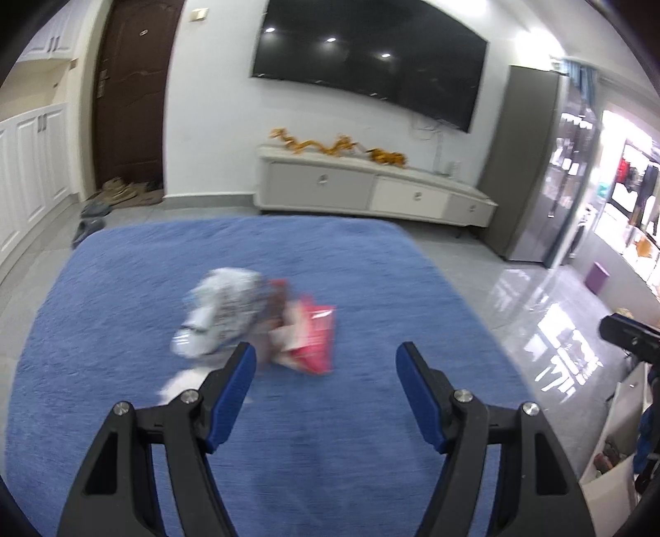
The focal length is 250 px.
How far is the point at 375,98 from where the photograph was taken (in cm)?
122.3

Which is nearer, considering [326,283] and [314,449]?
[314,449]

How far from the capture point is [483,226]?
5.974 ft

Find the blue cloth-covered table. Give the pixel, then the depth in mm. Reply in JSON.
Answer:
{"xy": [330, 455], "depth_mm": 151}

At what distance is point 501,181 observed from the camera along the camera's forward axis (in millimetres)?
1628

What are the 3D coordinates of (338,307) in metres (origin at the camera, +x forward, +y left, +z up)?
(0.274, -0.012, -0.032)

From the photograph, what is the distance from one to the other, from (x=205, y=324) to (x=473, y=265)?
1.725 metres

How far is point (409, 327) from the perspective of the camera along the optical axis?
10.55 inches

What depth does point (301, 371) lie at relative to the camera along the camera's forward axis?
204 mm

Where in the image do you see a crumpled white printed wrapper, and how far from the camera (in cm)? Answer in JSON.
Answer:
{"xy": [223, 310], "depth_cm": 20.6}

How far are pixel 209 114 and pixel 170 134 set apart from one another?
0.268 meters

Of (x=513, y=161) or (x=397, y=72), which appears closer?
(x=397, y=72)

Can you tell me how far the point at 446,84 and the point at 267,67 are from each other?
3.835 feet

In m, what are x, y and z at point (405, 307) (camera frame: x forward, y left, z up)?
(0.295, -0.095, -0.035)

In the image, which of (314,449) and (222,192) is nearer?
(314,449)

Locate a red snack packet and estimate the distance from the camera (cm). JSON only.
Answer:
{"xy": [309, 335], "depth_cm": 20.5}

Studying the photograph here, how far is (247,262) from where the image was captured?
307 mm

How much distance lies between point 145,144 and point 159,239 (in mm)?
1973

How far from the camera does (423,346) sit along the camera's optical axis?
249 millimetres

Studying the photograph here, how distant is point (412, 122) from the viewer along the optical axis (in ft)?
4.670
